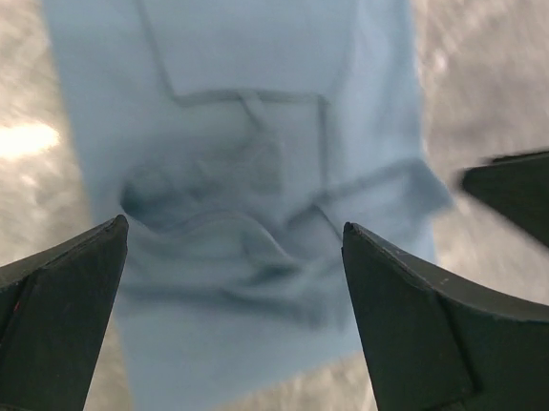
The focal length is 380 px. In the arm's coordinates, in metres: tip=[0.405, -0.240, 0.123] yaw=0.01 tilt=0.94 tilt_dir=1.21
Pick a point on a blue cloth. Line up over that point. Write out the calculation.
Blue cloth: pixel (241, 86)
Going straight down, the gripper lands at: (168, 205)
Gap right in the picture ≈ 0.050 m
Gap up in the picture ≈ 0.083 m
Picture right, in the arm's axes = (cos(yaw), sin(yaw)) = (cos(0.01), sin(0.01)) = (1.000, 0.010)
Picture up, in the arm's axes = (-sin(yaw), cos(yaw)) = (-0.010, 1.000)
Move = gap right · picture right + gap up · picture up = 0.050 · (1.000, 0.010) + 0.083 · (-0.010, 1.000) = (0.049, 0.084) m
New position = tip + move = (0.405, -0.240) + (0.049, 0.084) = (0.454, -0.156) m
Length of the move = √(0.049² + 0.084²) = 0.097 m
Lined up already (within 0.02 m)? 0.097 ≥ 0.02, so no
